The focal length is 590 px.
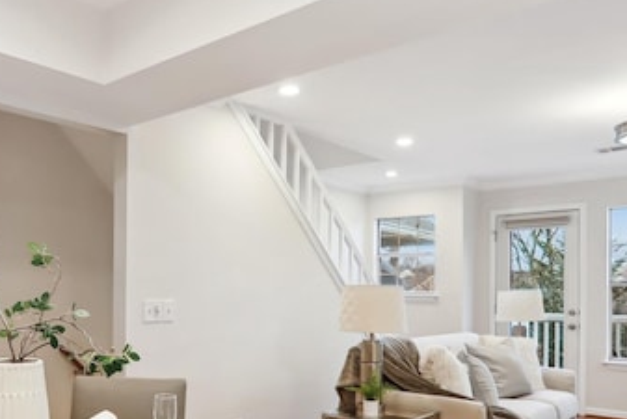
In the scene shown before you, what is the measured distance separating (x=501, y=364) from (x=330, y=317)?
4.09 ft

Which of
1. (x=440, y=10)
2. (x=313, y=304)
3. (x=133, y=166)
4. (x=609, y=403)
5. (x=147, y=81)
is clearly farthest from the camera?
(x=609, y=403)

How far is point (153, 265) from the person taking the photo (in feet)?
10.3

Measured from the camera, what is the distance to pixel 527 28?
117 inches

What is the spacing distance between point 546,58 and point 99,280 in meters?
2.94

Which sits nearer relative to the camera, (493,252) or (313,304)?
(313,304)

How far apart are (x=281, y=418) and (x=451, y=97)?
7.78ft

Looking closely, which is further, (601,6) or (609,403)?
(609,403)

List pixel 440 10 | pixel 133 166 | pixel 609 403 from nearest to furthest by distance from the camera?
pixel 440 10 → pixel 133 166 → pixel 609 403

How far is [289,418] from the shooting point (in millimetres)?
3983

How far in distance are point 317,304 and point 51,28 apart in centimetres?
268

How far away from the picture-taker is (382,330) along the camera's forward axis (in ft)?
11.0

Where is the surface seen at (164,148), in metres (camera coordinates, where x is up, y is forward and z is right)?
(0.34, 3.33, -0.86)

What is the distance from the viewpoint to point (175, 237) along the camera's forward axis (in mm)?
3298

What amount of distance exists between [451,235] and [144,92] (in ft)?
14.5

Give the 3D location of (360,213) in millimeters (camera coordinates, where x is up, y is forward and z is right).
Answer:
(-69, 6978, 509)

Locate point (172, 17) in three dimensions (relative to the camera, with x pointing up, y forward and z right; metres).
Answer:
(0.74, 2.35, -0.56)

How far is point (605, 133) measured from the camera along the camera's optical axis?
4823 millimetres

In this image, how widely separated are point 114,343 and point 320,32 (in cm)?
195

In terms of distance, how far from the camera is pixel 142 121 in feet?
10.2

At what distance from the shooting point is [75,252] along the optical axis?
12.1 feet

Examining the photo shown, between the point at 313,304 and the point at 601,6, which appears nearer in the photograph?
the point at 601,6

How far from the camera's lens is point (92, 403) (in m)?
1.99
